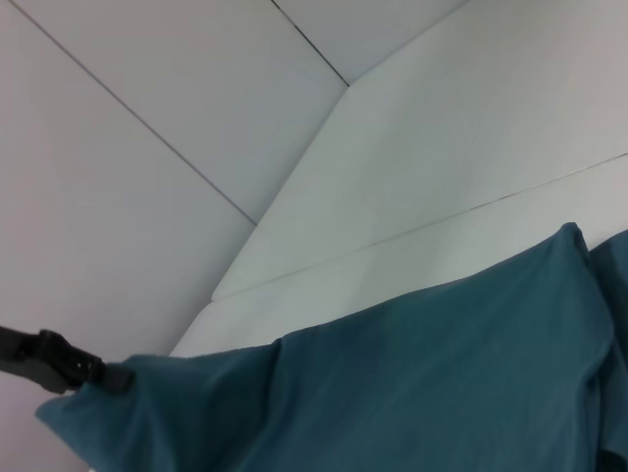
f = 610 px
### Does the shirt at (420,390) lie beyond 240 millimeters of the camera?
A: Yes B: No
A

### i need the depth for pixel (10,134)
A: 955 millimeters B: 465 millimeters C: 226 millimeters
A

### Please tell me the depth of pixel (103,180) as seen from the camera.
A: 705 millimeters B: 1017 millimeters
B

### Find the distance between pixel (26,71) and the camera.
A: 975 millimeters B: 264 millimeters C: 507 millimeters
A

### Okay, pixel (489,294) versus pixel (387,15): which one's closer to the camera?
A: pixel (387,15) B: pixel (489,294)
B

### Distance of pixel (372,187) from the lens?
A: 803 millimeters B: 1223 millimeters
A

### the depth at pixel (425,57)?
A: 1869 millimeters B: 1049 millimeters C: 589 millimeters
B

